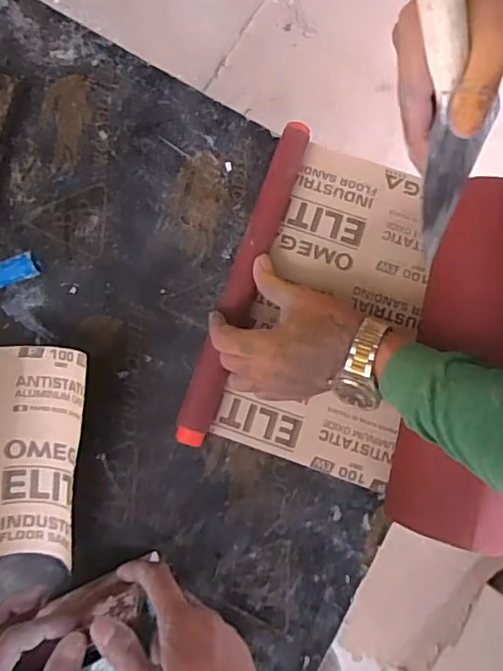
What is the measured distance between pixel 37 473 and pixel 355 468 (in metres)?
0.294

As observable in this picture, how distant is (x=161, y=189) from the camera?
0.566 m

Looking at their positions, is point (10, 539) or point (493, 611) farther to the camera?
point (493, 611)

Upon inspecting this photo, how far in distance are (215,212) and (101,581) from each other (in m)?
0.346

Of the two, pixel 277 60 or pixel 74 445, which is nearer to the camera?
pixel 74 445

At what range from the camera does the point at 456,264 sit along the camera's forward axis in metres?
0.493

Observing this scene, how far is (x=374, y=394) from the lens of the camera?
0.476m

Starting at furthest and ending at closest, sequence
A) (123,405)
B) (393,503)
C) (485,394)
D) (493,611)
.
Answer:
(493,611) > (123,405) > (393,503) > (485,394)

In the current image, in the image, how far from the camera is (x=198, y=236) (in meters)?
0.563

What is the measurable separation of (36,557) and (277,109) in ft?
3.883

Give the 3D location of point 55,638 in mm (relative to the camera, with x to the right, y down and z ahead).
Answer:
(-141, 214, 450)

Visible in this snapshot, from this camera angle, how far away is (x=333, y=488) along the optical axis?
0.553 meters

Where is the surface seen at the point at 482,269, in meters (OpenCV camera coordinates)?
(0.205, -0.059, 0.489)

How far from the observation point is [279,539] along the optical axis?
0.553 metres

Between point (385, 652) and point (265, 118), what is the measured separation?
127.5cm

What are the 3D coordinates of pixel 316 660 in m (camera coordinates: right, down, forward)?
(0.058, 0.282, 0.547)

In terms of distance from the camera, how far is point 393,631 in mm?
1376

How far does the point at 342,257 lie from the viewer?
55.6 cm

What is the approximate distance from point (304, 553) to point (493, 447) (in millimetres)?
225

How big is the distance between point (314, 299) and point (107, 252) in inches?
8.60

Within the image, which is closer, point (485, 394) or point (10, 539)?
point (485, 394)

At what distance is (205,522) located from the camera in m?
0.554

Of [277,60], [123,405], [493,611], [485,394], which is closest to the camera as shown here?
[485,394]
